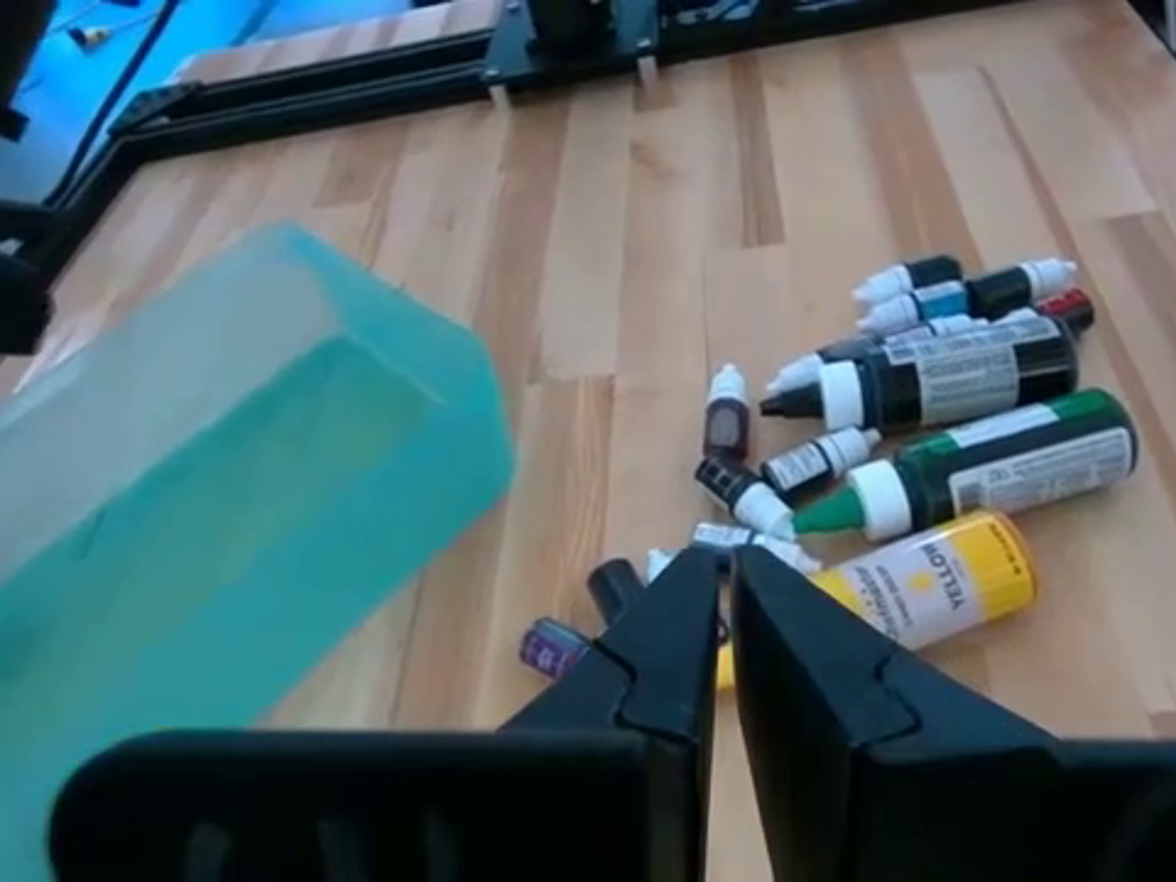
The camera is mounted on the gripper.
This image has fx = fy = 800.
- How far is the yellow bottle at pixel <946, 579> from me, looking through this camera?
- 10 inches
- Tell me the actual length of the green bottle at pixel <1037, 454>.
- 5 inches
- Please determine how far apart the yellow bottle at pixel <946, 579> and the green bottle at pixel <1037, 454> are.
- 2 inches
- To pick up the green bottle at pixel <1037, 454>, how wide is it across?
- 1 inch
